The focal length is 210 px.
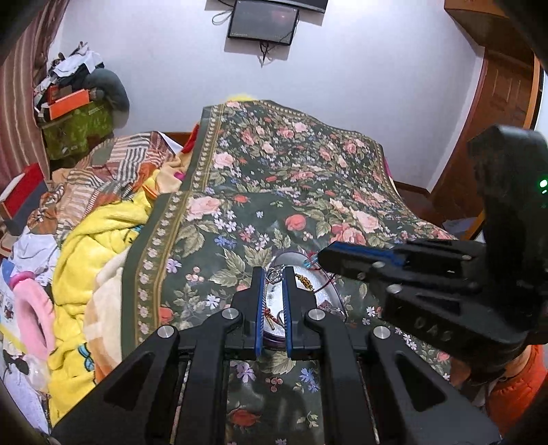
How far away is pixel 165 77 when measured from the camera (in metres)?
1.018

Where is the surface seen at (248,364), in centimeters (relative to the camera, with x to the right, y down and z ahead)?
(-2.3, 12.4, 15.1)

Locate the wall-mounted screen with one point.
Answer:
[262, 21]

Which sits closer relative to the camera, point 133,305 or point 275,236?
point 133,305

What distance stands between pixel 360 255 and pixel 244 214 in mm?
180

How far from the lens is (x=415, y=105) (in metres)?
1.302

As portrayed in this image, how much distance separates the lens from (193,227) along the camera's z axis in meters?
0.246

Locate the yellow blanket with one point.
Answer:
(89, 246)

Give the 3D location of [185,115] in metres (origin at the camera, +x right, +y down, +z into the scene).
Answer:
(-0.621, -0.735, 1.244)

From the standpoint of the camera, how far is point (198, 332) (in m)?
0.065

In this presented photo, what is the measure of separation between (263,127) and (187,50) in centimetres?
98.7

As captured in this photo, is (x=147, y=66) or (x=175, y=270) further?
(x=147, y=66)

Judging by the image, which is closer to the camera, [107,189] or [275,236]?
[275,236]

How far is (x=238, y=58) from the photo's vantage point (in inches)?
40.66

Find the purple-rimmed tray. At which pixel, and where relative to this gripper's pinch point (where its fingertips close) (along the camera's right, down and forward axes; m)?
(326, 301), offset (0.051, 0.045, 0.062)

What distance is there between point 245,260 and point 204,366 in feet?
0.622

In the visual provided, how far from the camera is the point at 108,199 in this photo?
47.8cm

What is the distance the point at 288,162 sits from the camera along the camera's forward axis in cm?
57.1

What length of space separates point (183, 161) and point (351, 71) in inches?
52.19

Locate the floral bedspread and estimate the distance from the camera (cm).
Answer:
(274,178), 51.4 cm

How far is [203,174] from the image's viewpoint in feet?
1.458
